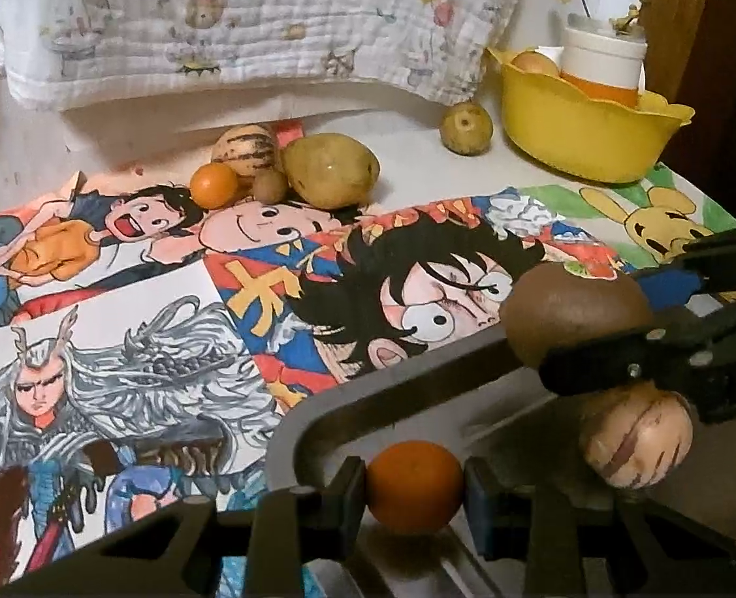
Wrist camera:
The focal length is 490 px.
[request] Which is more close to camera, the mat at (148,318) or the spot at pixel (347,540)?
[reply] The spot at pixel (347,540).
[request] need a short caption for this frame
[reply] Robot grippers handling fruit over a tray
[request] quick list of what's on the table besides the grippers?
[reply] fruit, metal tray, cartoon drawings, yellow bowl, white container
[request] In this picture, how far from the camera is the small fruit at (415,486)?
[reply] 14.2 centimeters.
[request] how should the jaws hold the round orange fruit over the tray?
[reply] Grip it gently from both sides so the skin doesn't get crushed.
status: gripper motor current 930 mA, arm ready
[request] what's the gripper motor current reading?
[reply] The gripper motor current is 930 mA.
